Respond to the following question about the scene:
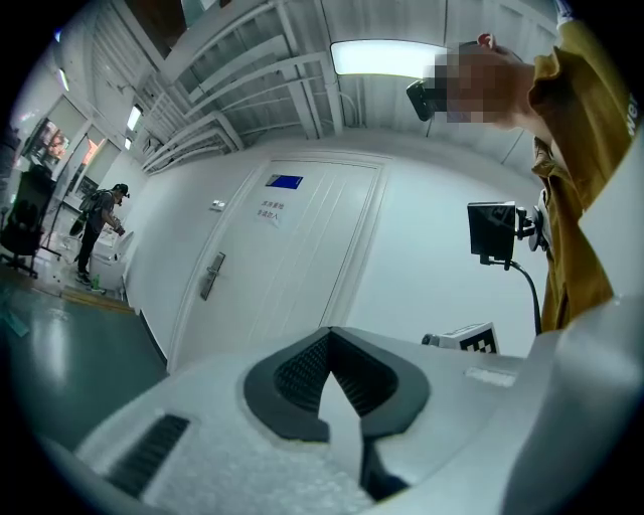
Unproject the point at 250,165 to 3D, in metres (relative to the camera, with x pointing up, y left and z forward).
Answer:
(0.834, 0.690, 1.200)

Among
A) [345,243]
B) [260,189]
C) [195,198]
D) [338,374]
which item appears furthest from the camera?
[195,198]

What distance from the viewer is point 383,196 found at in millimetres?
806

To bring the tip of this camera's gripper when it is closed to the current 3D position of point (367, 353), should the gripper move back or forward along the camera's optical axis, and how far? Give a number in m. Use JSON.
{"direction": "back", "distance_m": 0.043}

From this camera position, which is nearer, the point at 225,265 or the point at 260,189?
the point at 225,265

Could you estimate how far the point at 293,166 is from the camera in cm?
105.5

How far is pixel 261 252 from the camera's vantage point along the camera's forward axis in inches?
33.91

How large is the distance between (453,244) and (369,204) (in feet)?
1.616

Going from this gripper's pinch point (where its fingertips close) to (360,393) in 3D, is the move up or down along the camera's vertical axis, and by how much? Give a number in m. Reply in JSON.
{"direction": "down", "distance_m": 0.030}

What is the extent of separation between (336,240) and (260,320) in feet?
1.909

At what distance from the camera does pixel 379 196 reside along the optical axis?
811 millimetres

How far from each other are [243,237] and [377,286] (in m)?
0.865

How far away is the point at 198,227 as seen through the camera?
1.086 m

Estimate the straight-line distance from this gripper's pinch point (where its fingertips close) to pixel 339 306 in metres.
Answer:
0.585

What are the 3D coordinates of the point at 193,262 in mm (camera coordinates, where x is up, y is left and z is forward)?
(-49, 1020, 968)

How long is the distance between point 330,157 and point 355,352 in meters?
1.211

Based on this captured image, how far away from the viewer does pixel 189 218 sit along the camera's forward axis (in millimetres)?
1175

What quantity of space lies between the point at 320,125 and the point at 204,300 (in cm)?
157.8

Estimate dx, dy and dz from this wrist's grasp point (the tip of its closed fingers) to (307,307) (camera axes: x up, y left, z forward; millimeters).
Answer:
(-194, 91, 592)

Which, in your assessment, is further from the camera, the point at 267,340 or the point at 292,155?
the point at 292,155

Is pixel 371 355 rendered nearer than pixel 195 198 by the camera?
Yes

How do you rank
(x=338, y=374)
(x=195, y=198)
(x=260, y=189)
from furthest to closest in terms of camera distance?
1. (x=195, y=198)
2. (x=260, y=189)
3. (x=338, y=374)

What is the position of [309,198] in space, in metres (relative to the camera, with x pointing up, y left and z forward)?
(0.357, 0.096, 0.913)

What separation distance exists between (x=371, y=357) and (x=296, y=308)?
0.698 metres

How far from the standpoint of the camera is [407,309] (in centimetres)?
59.5

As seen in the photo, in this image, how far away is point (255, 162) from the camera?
3.925 ft

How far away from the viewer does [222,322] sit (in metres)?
0.772
